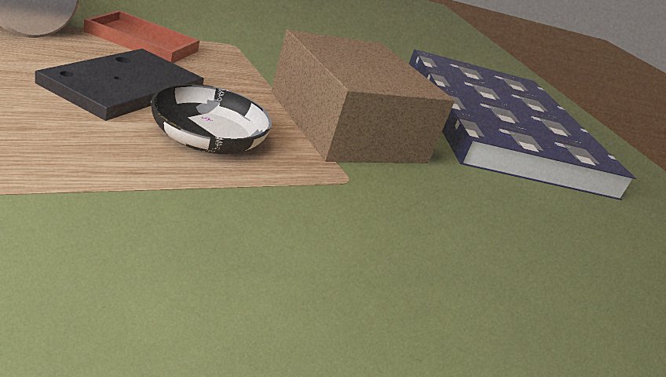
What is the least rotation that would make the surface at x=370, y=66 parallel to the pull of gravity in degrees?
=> 90°
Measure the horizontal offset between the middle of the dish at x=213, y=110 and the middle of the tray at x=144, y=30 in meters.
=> 0.176 metres
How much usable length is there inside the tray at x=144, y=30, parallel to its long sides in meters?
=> 0.081 metres
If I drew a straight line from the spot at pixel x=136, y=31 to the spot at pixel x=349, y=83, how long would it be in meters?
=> 0.251 metres
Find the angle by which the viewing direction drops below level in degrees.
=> 29°
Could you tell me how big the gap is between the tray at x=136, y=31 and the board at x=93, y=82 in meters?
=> 0.012 metres
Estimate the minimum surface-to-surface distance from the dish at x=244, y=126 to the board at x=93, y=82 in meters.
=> 0.012 metres
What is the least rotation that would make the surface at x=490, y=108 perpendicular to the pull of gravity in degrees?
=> 0°
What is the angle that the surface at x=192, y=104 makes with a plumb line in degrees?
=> 47°
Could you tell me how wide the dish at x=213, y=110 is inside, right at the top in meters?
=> 0.082 metres
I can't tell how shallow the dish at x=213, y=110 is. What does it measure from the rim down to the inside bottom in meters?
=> 0.018 metres
